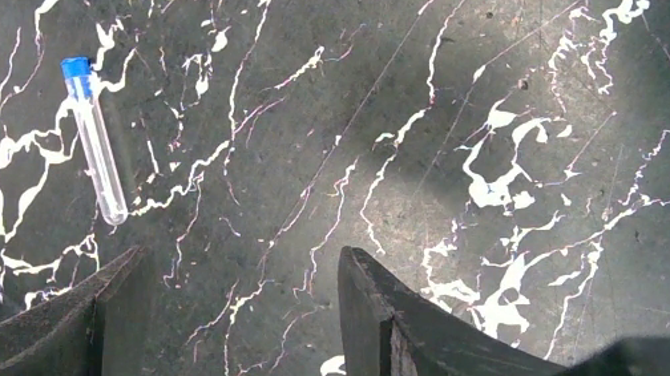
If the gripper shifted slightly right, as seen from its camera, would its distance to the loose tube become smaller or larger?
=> larger
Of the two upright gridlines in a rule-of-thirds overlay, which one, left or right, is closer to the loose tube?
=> left
